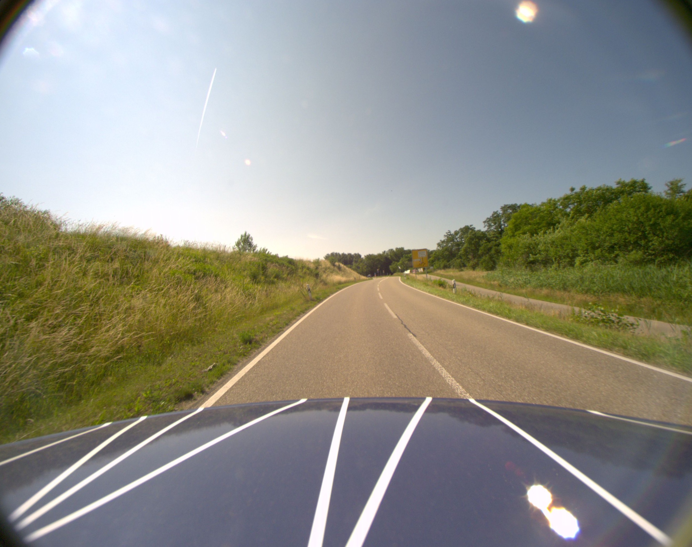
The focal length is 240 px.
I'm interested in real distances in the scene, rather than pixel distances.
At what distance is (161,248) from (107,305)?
7362mm

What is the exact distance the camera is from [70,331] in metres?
4.71

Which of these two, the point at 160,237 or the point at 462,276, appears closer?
the point at 160,237

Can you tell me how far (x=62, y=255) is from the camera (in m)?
7.21

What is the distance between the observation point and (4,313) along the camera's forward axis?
4.69 meters

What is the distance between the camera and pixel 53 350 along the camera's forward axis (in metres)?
4.11

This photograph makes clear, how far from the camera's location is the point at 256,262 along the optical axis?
65.1 ft

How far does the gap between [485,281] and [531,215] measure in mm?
18927

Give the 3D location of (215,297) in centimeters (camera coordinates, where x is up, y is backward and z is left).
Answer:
(-88, -1027, 557)

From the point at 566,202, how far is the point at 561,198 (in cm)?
201

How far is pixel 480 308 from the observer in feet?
29.9

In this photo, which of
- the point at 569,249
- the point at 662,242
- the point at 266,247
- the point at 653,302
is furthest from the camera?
the point at 266,247

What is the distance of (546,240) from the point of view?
24.1 m

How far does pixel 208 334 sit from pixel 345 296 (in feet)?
35.0

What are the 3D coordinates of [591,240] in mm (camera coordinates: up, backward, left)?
(2679, -18459, -18551)

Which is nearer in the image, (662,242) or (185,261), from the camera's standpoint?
(185,261)

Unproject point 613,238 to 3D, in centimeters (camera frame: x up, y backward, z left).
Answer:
(285, -1825, -1996)

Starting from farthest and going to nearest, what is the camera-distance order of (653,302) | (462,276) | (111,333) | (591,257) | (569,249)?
1. (462,276)
2. (569,249)
3. (591,257)
4. (653,302)
5. (111,333)

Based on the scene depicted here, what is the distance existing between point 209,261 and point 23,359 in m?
12.7

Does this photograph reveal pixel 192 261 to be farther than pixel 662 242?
No

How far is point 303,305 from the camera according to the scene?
12342mm

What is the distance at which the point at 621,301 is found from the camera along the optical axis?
1306cm

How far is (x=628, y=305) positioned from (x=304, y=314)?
16.8 meters
